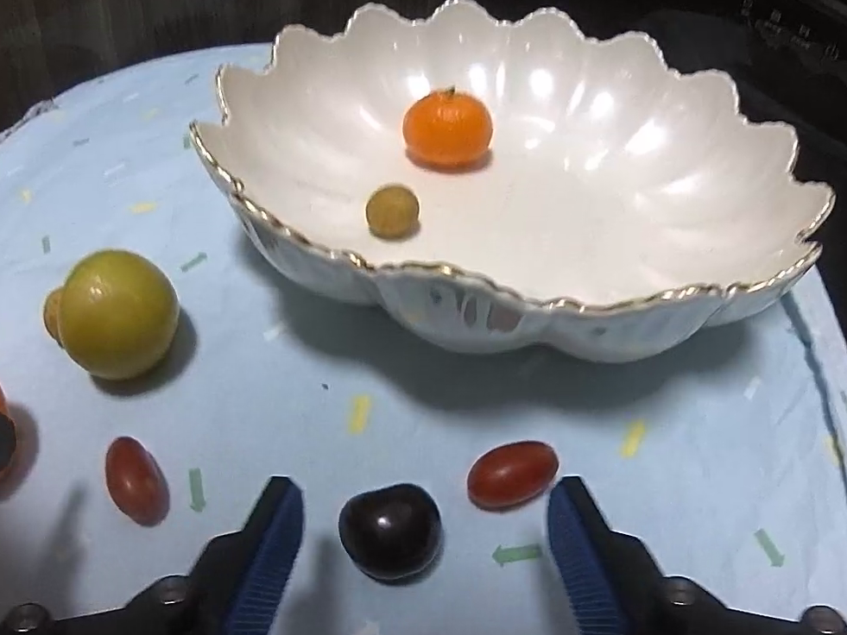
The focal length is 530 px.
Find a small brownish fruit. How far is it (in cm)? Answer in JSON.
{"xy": [392, 211], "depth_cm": 21.9}
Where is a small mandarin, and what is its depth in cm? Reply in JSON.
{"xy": [448, 129], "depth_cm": 24.8}
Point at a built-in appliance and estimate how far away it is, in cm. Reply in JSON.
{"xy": [763, 9], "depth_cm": 29.3}
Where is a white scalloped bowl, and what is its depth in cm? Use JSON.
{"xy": [504, 319], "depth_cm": 13.6}
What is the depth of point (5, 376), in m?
0.177
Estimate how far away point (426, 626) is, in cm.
13.3
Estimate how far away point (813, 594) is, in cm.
13.0
